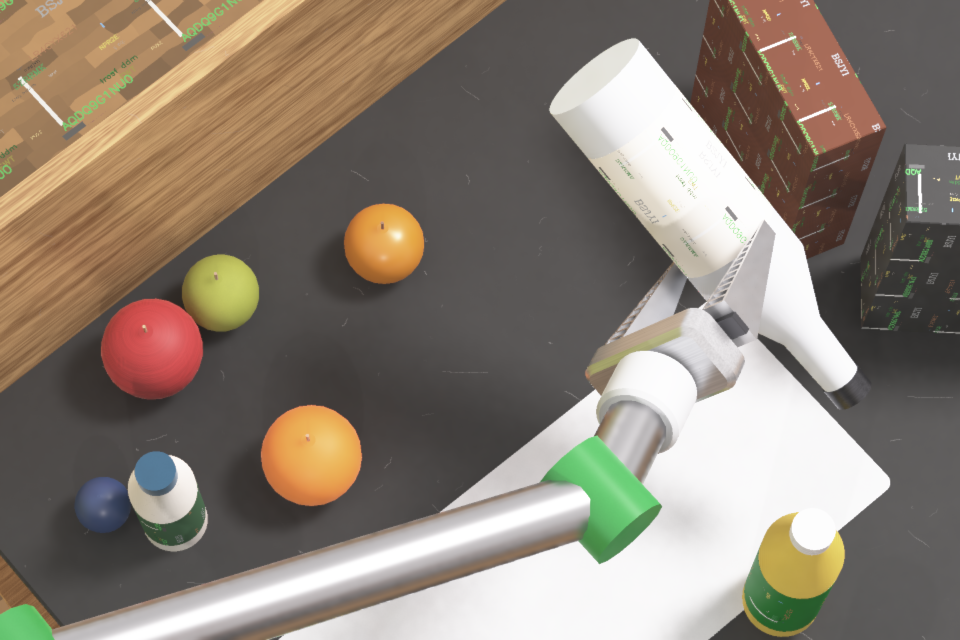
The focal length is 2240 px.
- Camera distance of the bottle at <793, 572>? Roughly is fine. Use a full sentence.
- The bottle at <793, 572> appears at a camera distance of 1.6 m.
- How distant is the bottle at <793, 572> from the box at <789, 112>? Roughly is fine. Use a full sentence.
- The actual distance between the box at <789, 112> and the bottle at <793, 572> is close to 0.3 m.
- The box at <789, 112> is less than 2 m from camera, true? Write 1 for yes and 0 for no.
- 1
- How far away from the viewer does the spot at pixel <158, 494> sit? Roughly is fine. Use a full sentence.
- From the lens, the spot at pixel <158, 494> is about 1.6 m away.
- I want to know how far the spot at pixel <158, 494> is from the spot at pixel <822, 309>. Roughly is fine. Use a full sentence.
- A string stretched from the spot at pixel <158, 494> to the spot at pixel <822, 309> would measure 0.6 m.
- depth of the spot at pixel <722, 119>
Roughly is fine. Use a full sentence.
- The depth at the spot at pixel <722, 119> is 1.8 m.
- Camera-to-spot at pixel <127, 594> range? Roughly is fine. Use a full sentence.
- Judging by eye, the spot at pixel <127, 594> is 1.7 m from the camera.
